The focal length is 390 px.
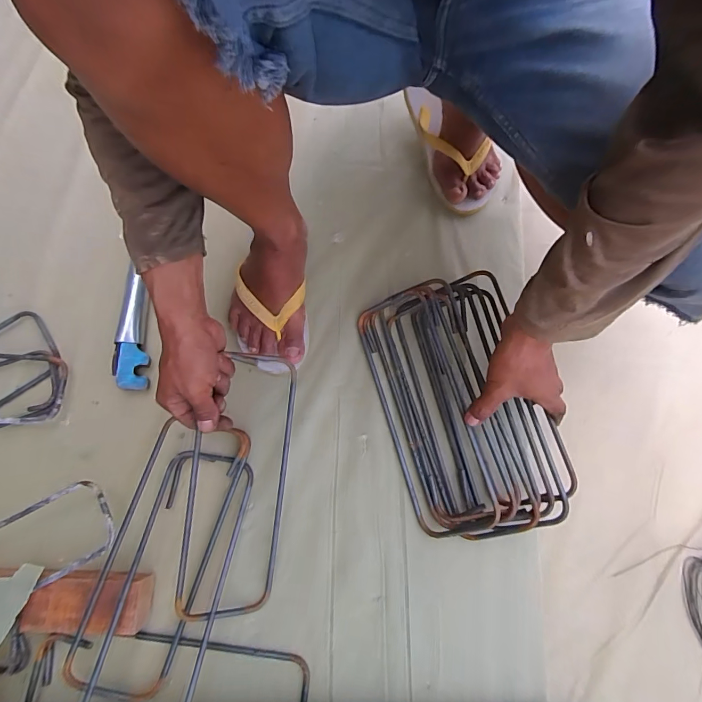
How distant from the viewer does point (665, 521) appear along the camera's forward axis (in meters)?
0.480

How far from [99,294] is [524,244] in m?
0.659

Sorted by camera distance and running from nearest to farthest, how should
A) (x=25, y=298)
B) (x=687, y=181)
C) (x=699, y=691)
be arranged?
(x=687, y=181), (x=699, y=691), (x=25, y=298)

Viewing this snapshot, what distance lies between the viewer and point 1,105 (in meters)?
0.688

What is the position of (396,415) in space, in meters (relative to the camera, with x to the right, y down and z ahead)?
(0.060, 0.085, 0.508)

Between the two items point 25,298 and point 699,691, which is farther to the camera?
point 25,298

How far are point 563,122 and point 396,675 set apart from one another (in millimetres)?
592

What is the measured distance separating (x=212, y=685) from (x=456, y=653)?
0.272m

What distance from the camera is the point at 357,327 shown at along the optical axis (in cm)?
54.3

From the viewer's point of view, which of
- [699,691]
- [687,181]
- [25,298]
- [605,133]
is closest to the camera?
[687,181]

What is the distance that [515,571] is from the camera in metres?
0.462

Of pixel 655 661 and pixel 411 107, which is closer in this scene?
pixel 655 661

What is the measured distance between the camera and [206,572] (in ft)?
1.502

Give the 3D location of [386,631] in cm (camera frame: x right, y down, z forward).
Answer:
(4.1, 32.2, 44.5)

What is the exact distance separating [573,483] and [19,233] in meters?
0.850

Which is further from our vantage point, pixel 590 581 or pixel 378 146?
pixel 378 146

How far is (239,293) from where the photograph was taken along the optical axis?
52.7cm

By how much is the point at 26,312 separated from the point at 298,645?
0.574 meters

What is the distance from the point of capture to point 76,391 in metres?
0.516

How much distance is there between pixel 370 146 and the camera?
659mm

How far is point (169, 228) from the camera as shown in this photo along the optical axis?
367 mm

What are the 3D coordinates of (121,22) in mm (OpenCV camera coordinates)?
(-98, -140, 165)

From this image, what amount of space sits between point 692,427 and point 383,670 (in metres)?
0.503
